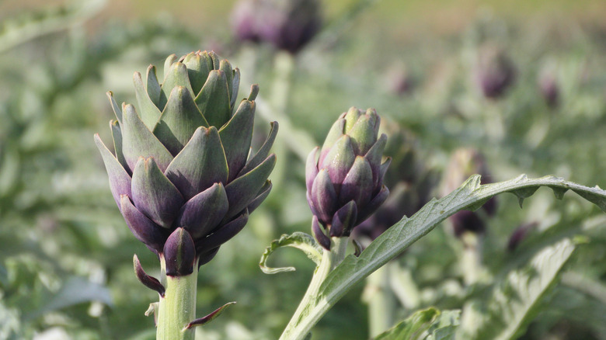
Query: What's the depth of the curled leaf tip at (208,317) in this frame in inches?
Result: 19.3 in
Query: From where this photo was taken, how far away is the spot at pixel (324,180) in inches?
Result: 20.2 in
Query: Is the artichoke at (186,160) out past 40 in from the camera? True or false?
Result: False
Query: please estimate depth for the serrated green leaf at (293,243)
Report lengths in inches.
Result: 20.3 in
